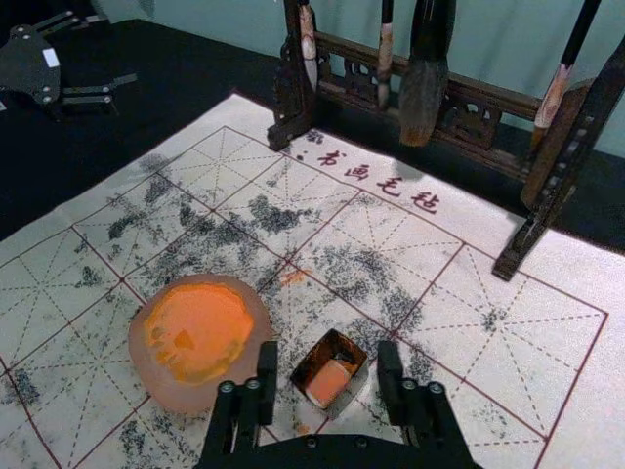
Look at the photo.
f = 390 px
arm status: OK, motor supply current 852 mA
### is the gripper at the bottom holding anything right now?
No, its fingers are open on either side of a small block-shaped item but don't appear to be gripping it.

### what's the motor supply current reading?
852 mA

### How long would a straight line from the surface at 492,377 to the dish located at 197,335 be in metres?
0.189 m

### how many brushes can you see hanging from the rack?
Four brushes are visible on the rack.

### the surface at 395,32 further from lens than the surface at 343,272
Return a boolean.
true

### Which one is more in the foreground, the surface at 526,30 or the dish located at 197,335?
the dish located at 197,335

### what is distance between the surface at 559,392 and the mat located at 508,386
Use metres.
0.028 m

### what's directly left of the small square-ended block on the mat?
A round dish with orange stuff in it is to its left.

